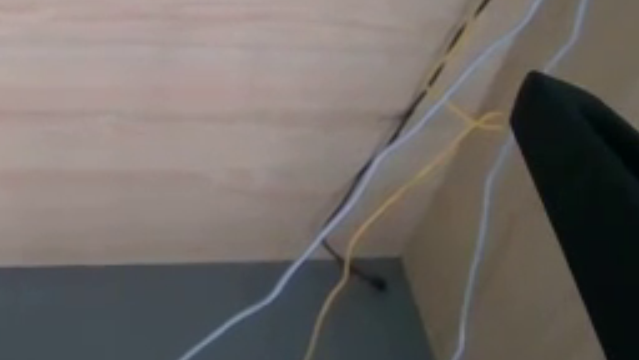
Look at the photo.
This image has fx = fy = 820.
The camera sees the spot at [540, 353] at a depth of 99.2 cm.
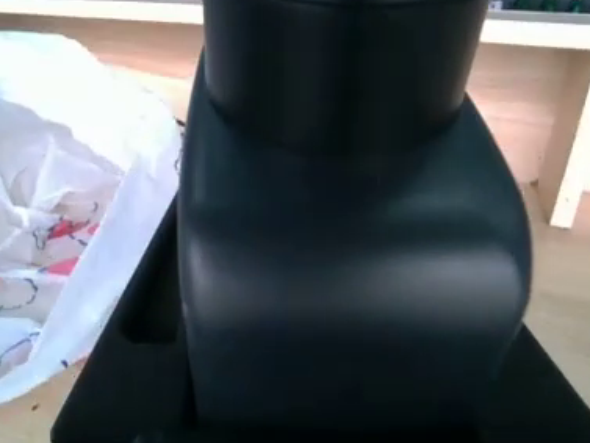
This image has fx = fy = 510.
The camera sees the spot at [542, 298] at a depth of 35.2 cm.
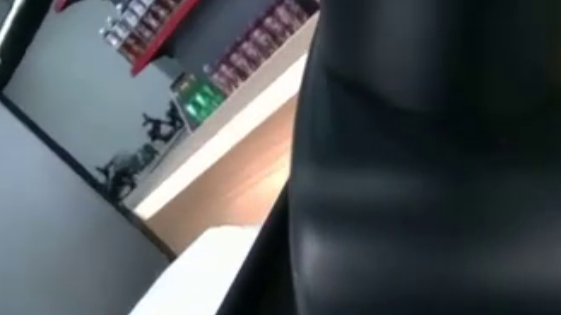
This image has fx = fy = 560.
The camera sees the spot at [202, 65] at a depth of 269.3 cm.
